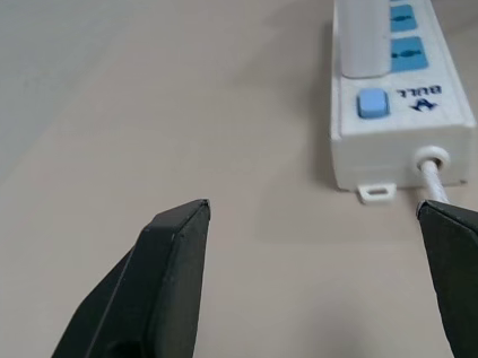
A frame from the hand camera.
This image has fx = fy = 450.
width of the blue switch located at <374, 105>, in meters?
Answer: 0.013 m
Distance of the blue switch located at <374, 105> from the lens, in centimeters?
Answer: 18.8 cm
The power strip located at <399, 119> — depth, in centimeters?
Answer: 18.5 cm
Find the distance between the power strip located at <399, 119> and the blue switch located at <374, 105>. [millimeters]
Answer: 12 mm
